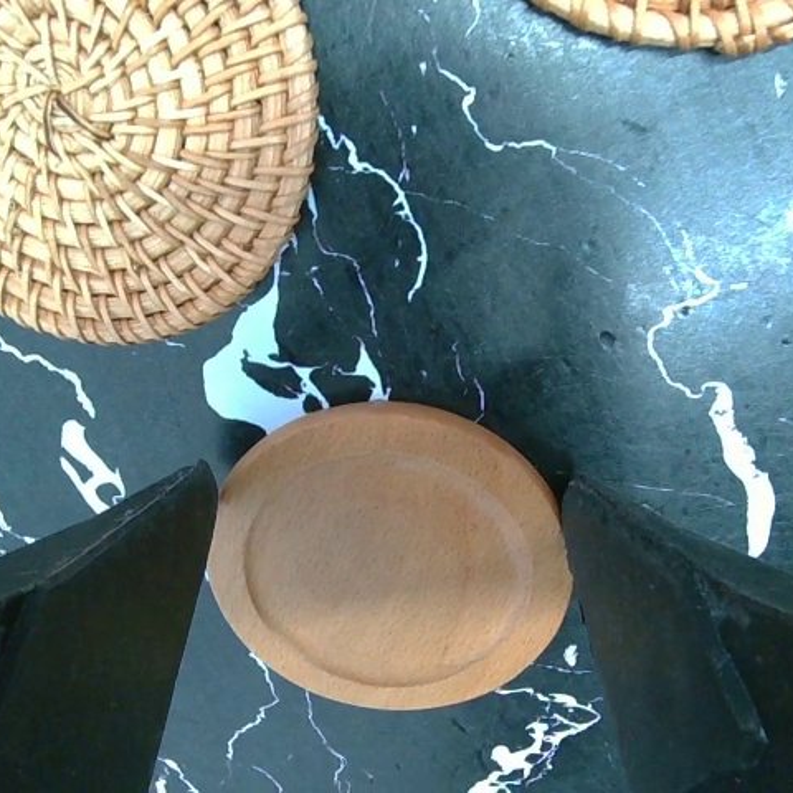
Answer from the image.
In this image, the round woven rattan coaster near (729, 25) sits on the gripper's right.
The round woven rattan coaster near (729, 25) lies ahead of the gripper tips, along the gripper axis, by 3.5 centimetres.
